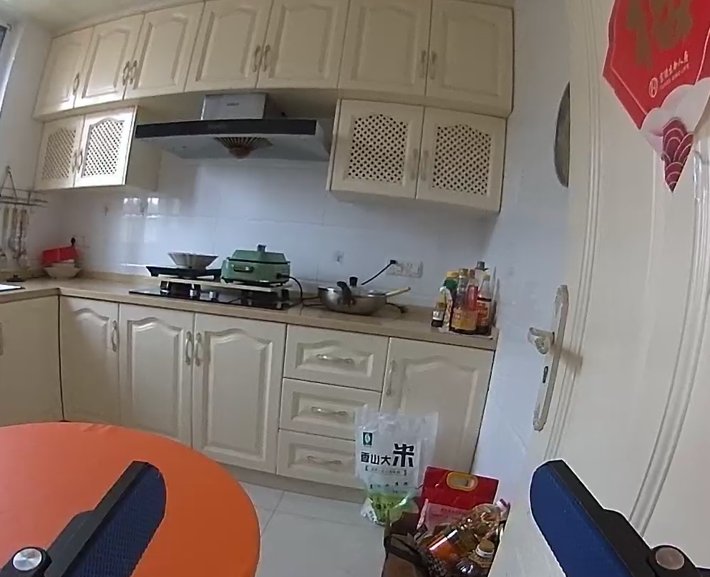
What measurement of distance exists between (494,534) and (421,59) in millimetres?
1974

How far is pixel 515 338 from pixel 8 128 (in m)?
3.014

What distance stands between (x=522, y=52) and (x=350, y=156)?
0.950 m

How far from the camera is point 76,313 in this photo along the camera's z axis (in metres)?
1.993

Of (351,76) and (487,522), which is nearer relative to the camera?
(487,522)

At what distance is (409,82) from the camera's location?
1904mm

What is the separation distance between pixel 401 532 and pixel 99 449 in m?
1.177

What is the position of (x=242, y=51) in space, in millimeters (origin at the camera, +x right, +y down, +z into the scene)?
(-571, -1251, 2013)

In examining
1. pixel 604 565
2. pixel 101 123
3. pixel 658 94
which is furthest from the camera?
pixel 101 123

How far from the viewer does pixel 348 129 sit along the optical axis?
80.31 inches

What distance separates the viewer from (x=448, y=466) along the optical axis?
174.1 cm

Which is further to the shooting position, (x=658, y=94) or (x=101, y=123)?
(x=101, y=123)

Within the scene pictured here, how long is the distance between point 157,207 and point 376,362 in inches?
67.50

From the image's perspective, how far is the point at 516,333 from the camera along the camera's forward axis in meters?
1.418

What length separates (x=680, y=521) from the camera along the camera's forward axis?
264mm

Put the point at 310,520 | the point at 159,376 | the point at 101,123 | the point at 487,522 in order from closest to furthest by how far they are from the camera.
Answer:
the point at 487,522
the point at 310,520
the point at 159,376
the point at 101,123

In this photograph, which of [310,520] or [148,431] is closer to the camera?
[310,520]

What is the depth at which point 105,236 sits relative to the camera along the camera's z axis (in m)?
2.573

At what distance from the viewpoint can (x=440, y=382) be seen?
1740 mm

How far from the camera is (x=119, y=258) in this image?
255.9 centimetres

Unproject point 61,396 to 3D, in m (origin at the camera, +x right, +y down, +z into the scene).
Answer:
(-1.649, 0.567, 2.026)

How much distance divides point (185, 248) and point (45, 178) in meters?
1.148

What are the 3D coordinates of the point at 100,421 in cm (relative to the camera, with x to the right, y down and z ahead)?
(-135.6, 67.5, 198.5)
